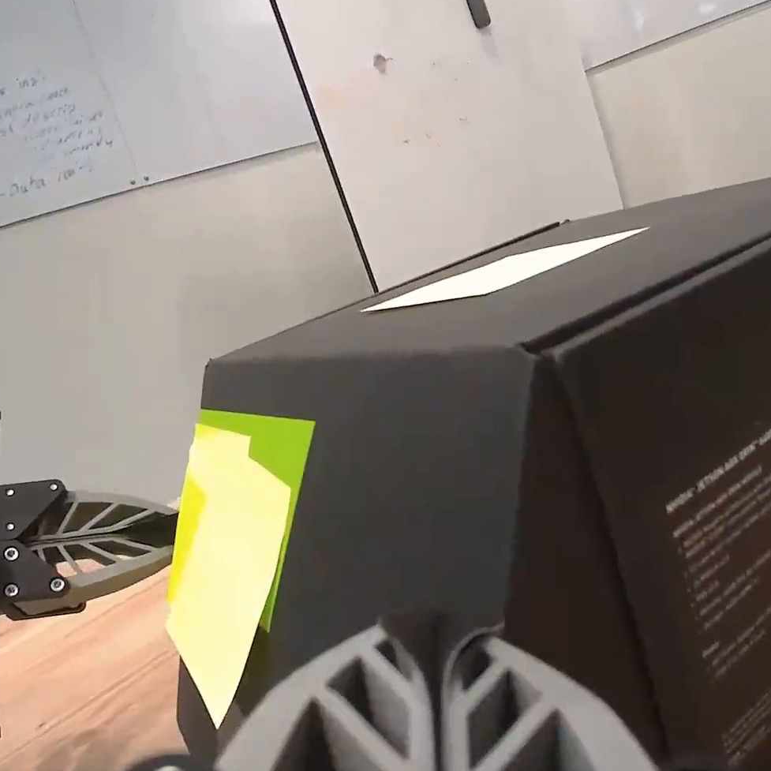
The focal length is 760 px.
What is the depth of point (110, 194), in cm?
195.0
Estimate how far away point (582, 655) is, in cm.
13.5
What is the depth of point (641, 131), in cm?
287.7
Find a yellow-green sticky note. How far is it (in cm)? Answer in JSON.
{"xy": [241, 521], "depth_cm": 21.2}
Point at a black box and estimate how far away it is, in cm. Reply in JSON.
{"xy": [719, 456], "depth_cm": 15.4}
